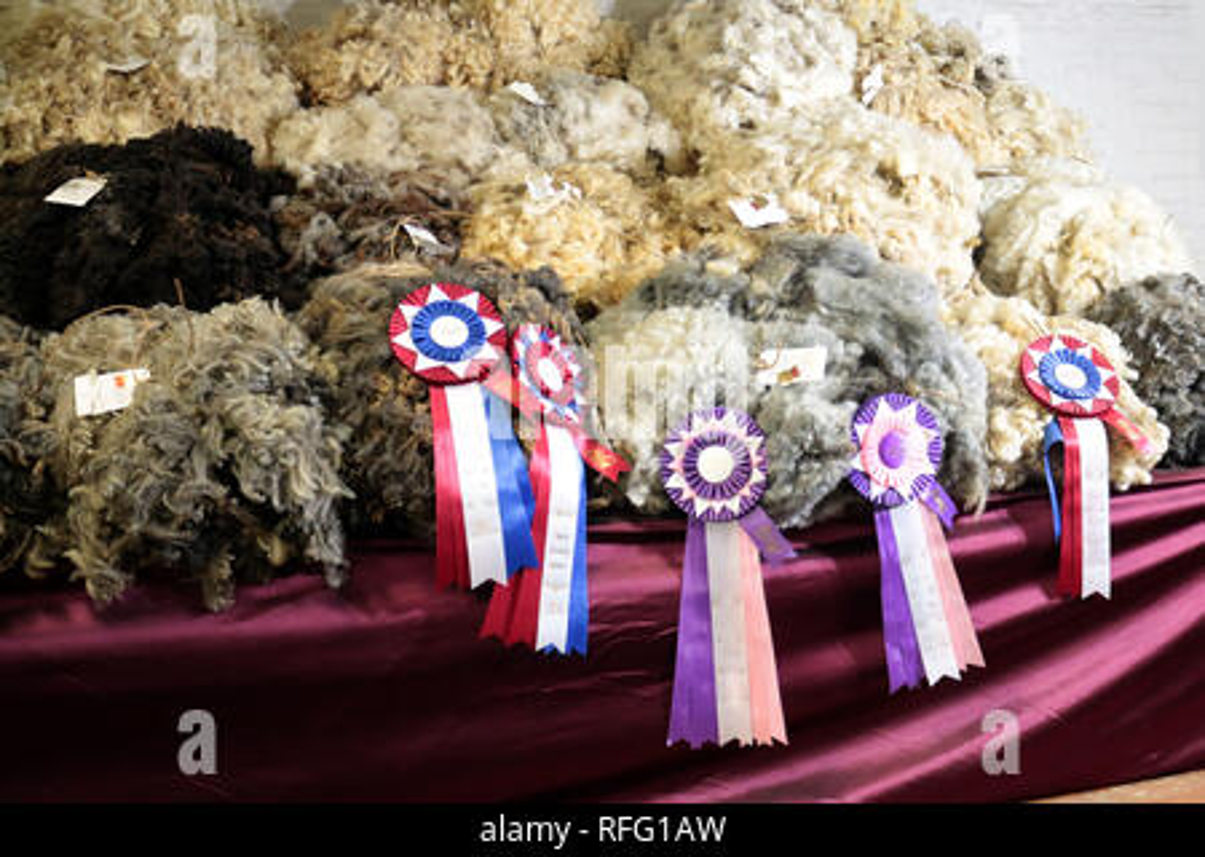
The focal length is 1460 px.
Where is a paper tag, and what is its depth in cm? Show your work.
Pixel: (105, 392)
Edges: (76, 403), (148, 376)
Apparent size = √((148 − 76)² + (403 − 376)²) = 77 px
True size ≈ 7.5 cm
Depth = focal length × true size ÷ apparent size = 1460 × 7.5 ÷ 77 = 142.2 cm
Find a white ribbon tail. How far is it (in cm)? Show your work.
Pixel: (560, 539)
Edges: (552, 646), (566, 432)
Apparent size = √((566 − 552)² + (646 − 432)²) = 214 px
True size ≈ 21.8 cm
Depth = focal length × true size ÷ apparent size = 1460 × 21.8 ÷ 214 = 148.7 cm
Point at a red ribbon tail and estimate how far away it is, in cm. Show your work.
Pixel: (448, 499)
Edges: (437, 386), (453, 585)
Apparent size = √((453 − 437)² + (585 − 386)²) = 200 px
True size ≈ 19.6 cm
Depth = focal length × true size ÷ apparent size = 1460 × 19.6 ÷ 200 = 143.1 cm
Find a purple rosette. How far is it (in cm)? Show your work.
Pixel: (911, 542)
Edges: (887, 395), (935, 681)
Apparent size = √((935 − 887)² + (681 − 395)²) = 290 px
True size ≈ 30.7 cm
Depth = focal length × true size ÷ apparent size = 1460 × 30.7 ÷ 290 = 154.6 cm
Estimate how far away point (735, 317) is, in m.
1.592
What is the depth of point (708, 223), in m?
1.776
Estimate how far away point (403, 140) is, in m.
1.810
